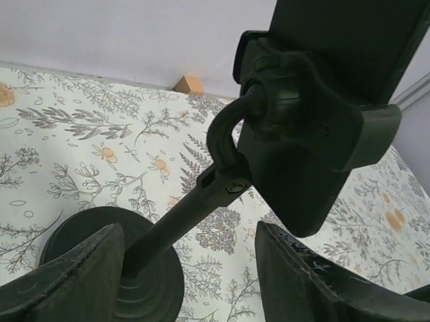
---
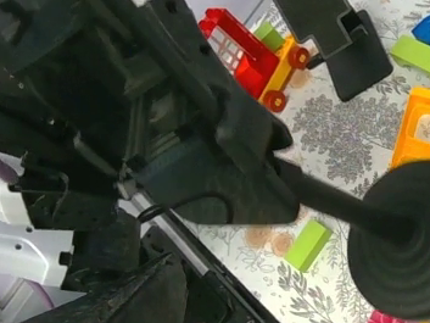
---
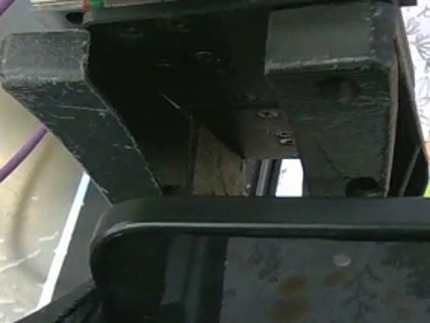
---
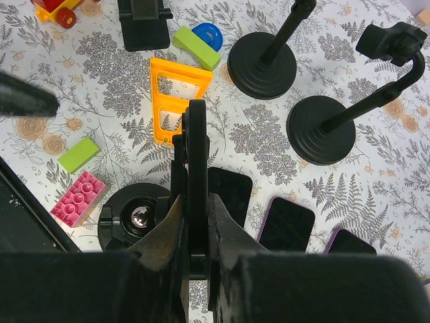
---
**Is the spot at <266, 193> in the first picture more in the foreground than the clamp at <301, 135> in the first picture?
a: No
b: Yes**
a

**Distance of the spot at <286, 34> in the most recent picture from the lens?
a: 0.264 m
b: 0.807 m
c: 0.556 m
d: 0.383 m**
d

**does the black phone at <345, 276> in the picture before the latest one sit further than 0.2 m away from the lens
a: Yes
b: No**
b

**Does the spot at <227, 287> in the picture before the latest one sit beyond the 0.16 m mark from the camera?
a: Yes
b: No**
b

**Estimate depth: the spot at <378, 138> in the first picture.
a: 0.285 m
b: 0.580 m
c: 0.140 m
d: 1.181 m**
c

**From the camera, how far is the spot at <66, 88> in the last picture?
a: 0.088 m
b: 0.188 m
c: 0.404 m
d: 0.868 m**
c

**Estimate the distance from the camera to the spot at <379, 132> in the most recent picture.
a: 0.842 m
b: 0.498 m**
b

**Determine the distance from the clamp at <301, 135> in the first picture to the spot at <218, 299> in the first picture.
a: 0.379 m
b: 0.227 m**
b

